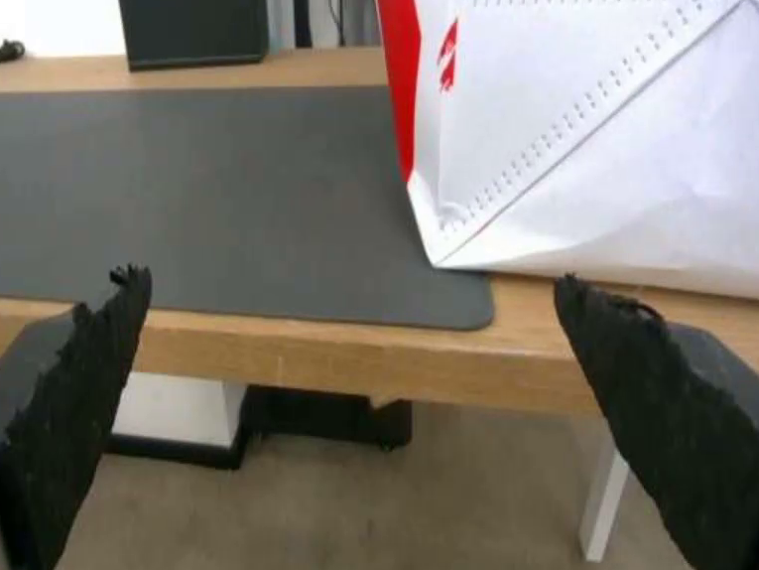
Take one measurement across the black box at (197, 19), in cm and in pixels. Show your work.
True span ≈ 21.2 cm
Opposite edges: (123, 25), (267, 14)
Apparent span = sqrt((267 - 123)^2 + (25 - 14)^2) = 144 px
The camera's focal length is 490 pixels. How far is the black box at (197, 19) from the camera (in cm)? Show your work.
Distance from the camera = focal length * true span / apparent span = 490 * 21.2 / 144 = 72.1 cm
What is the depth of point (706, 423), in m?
0.08
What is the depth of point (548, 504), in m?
1.23
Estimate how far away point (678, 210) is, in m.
0.20
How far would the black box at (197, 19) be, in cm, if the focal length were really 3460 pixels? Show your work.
Distance from the camera = focal length * true span / apparent span = 3460 * 21.2 / 144 = 509.4 cm
